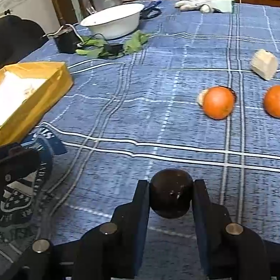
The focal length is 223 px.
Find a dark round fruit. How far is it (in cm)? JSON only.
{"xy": [171, 197], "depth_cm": 11.0}
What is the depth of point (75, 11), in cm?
130.1
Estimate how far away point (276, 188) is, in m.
0.170
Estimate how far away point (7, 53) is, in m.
0.937
